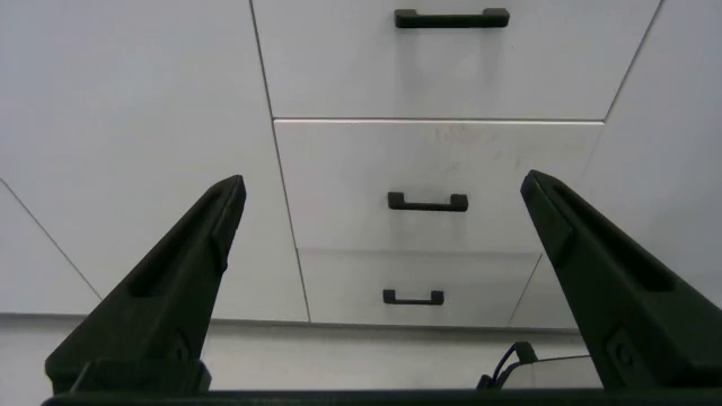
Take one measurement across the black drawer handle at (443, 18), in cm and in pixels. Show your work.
True size ≈ 10.5 cm
Edge pixels: (395, 18), (509, 18)
Size in pixels = 509 - 395 = 114 px
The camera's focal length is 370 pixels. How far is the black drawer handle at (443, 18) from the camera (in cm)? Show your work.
Depth = focal length * true size / size in pixels = 370 * 10.5 / 114 = 34.1 cm
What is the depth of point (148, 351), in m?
0.07
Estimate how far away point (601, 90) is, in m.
0.39
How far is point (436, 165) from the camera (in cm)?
46.5
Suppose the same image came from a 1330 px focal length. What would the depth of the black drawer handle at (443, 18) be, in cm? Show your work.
Depth = focal length * true size / size in pixels = 1330 * 10.5 / 114 = 122.5 cm
